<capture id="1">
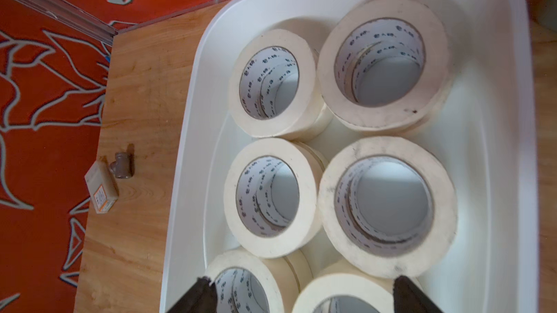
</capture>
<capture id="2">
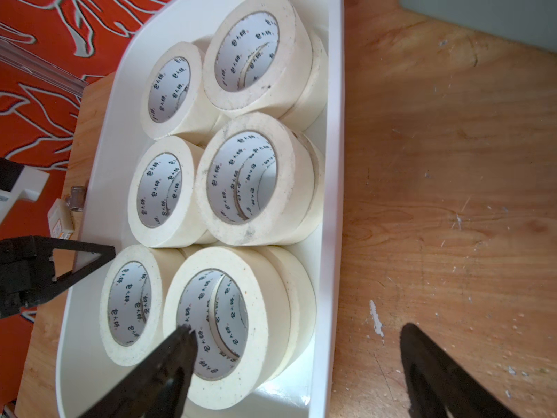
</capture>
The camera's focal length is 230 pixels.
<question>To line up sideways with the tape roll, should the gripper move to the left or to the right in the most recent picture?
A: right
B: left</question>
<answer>B: left</answer>
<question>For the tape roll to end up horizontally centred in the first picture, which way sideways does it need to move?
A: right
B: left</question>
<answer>B: left</answer>
